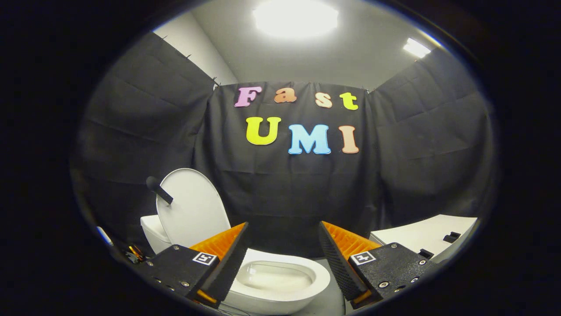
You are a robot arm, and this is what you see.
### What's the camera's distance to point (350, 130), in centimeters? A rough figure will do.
About 123 cm.

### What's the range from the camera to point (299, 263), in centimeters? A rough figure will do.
It's 48 cm away.

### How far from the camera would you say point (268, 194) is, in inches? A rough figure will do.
About 45 in.

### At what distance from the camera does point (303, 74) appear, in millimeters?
Approximately 1965 mm.

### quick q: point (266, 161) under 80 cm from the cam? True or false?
False

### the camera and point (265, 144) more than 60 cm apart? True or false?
True

